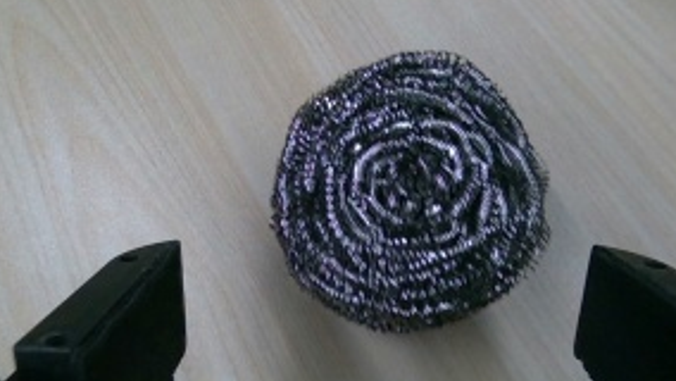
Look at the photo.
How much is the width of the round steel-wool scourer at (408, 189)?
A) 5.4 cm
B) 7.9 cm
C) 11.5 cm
A) 5.4 cm
